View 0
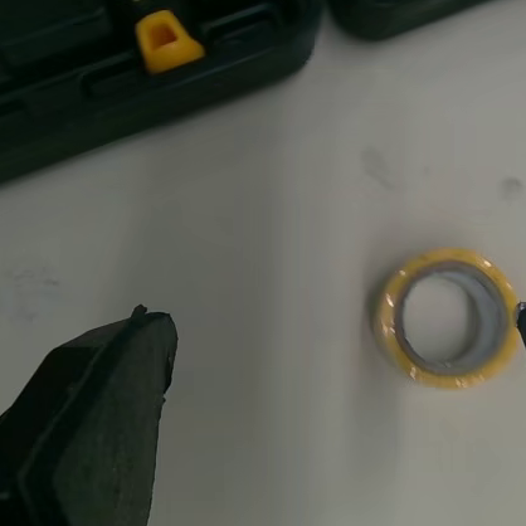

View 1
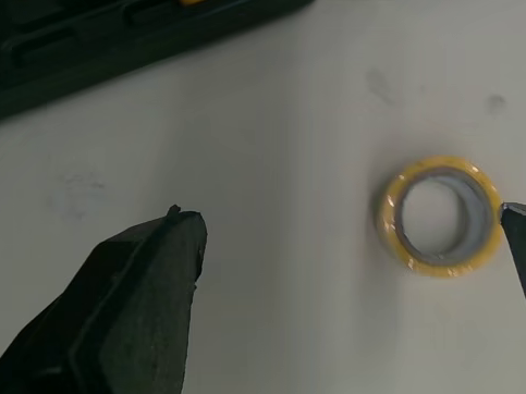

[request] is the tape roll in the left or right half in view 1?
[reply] right
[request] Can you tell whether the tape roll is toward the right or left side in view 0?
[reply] right
